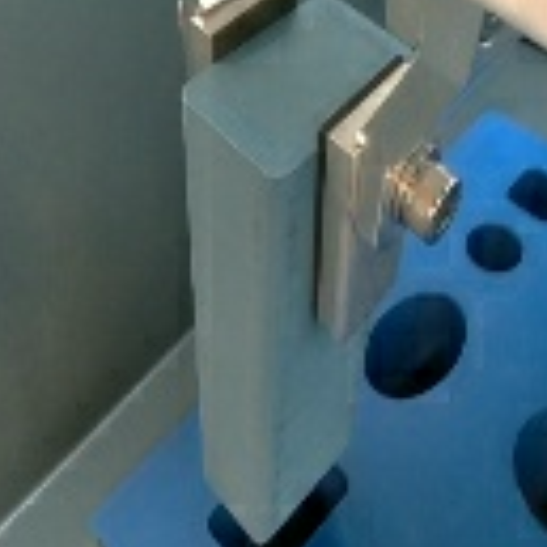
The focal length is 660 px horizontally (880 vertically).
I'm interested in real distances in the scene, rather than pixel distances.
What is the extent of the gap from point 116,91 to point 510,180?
6.75 inches

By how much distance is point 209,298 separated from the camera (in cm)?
14.6

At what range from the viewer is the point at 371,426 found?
23.0cm

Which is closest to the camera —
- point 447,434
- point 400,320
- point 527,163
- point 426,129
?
point 426,129

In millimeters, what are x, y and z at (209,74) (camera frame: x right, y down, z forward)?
(-12, -28, 129)

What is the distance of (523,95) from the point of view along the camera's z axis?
40.8 centimetres

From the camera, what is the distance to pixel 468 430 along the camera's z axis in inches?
8.88

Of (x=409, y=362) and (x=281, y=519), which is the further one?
(x=409, y=362)

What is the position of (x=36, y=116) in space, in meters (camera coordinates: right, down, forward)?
(-0.092, -0.045, 0.262)

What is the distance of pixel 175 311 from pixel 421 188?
0.22 m

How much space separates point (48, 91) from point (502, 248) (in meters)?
0.19

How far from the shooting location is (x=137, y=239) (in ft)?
0.99

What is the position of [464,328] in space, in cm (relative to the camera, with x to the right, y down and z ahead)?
(7.3, 1.6, 25.5)

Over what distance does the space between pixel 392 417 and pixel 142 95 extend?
5.88 inches

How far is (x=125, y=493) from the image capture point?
0.736 feet

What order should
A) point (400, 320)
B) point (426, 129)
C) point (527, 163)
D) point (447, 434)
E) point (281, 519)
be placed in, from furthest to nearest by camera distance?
point (527, 163) → point (400, 320) → point (447, 434) → point (281, 519) → point (426, 129)

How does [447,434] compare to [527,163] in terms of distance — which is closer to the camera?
[447,434]

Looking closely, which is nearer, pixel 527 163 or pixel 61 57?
pixel 61 57

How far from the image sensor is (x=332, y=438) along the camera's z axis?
18.3 cm

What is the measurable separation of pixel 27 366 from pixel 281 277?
18.3cm

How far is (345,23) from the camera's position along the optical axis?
0.14 meters

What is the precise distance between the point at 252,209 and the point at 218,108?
0.050 feet

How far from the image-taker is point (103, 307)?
0.30 meters
